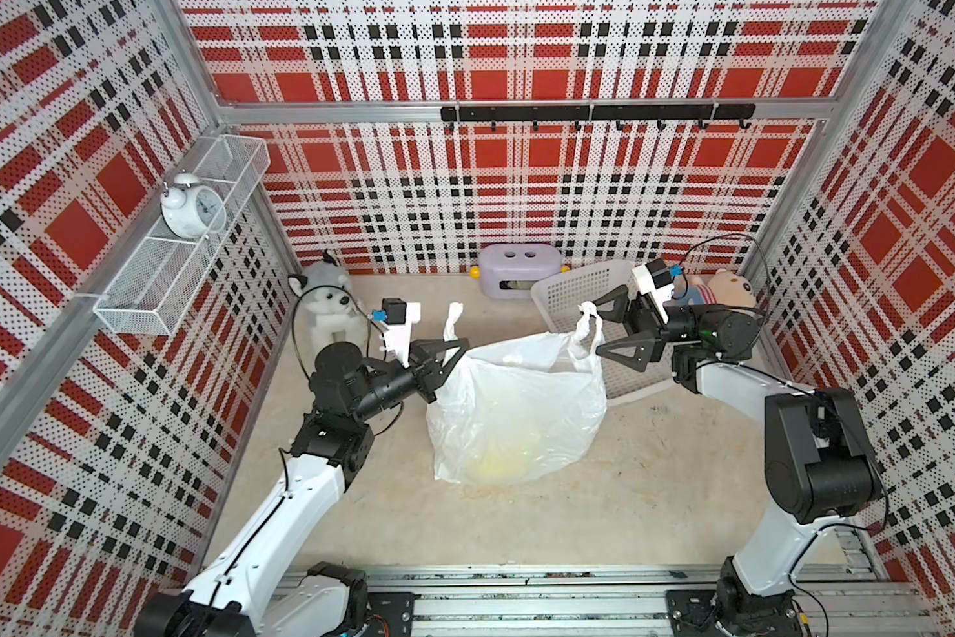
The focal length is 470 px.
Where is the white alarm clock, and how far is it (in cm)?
(190, 209), 70.9 cm
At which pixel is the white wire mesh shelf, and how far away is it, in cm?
(195, 219), 71.2 cm
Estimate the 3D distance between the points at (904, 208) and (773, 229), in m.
0.335
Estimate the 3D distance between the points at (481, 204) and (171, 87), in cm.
61.5
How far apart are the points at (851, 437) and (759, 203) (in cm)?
75.8
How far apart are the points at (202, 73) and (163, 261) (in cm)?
36.7
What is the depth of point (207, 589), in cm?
41.7
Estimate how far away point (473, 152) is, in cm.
101.1
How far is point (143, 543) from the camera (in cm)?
73.5
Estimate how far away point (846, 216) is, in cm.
92.6
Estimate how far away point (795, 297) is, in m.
1.086
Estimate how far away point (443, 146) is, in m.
0.998
